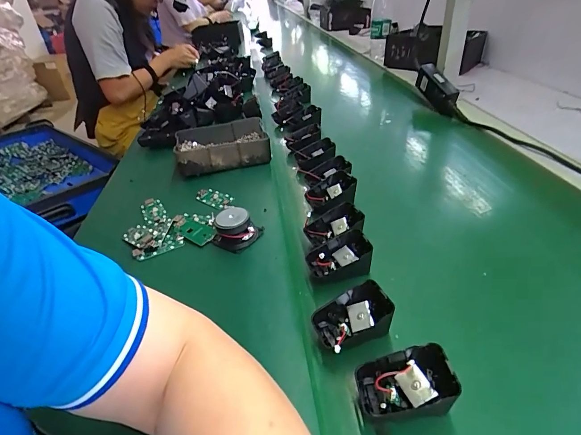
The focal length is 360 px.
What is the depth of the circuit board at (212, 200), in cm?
55.0
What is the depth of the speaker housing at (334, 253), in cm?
39.0
